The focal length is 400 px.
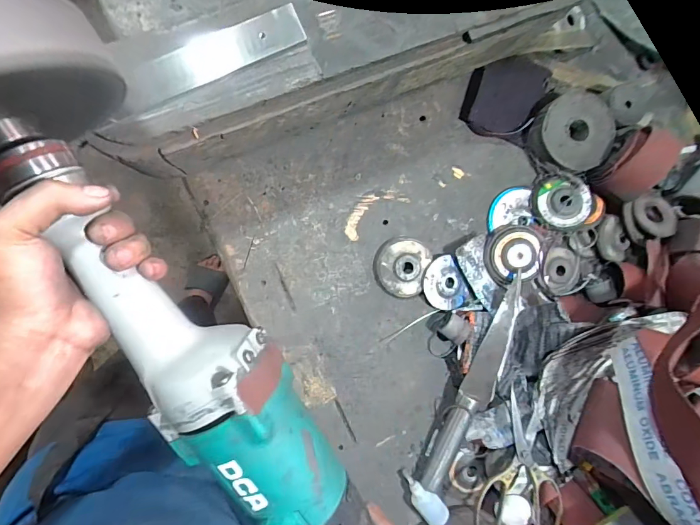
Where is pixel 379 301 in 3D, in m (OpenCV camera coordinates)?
(0.041, 0.053, 0.546)

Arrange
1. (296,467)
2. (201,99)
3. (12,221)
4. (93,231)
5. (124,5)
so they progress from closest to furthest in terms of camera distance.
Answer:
(12,221)
(93,231)
(296,467)
(201,99)
(124,5)

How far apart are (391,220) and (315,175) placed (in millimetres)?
120

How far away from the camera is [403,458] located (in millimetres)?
560

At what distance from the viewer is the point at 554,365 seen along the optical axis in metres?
0.521

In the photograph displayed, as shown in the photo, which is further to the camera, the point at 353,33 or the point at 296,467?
the point at 353,33

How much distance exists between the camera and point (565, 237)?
0.570 m

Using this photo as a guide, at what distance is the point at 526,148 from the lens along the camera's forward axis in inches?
22.15

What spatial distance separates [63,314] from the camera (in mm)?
247

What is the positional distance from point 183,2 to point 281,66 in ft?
0.752

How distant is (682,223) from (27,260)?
76.2cm

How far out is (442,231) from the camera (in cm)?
55.4

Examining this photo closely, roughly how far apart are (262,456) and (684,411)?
41.9 cm

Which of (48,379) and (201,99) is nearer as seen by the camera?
(48,379)

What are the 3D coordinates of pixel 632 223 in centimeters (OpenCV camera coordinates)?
(39.0, -5.3, 54.7)

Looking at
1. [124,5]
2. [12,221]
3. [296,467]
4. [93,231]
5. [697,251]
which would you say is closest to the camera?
[12,221]

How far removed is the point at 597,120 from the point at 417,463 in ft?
1.769

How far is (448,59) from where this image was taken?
435 mm

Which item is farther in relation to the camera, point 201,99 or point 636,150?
point 636,150

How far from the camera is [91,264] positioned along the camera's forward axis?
0.266 meters

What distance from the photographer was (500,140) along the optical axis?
1.843ft

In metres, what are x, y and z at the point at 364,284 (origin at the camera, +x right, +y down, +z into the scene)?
(0.020, 0.030, 0.541)

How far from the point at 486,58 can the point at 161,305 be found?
0.480m
